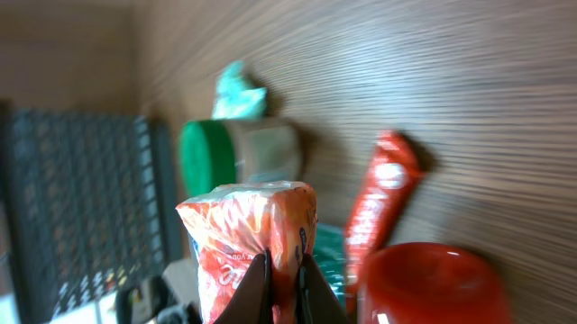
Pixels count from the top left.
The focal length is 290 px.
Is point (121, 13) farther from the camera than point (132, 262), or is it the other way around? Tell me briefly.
point (121, 13)
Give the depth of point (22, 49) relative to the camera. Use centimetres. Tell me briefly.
The camera is 75.6 cm from point (22, 49).
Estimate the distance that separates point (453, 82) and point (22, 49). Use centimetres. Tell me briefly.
Close to 101.4 cm.
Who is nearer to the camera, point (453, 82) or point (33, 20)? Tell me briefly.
Point (453, 82), by the look of it.
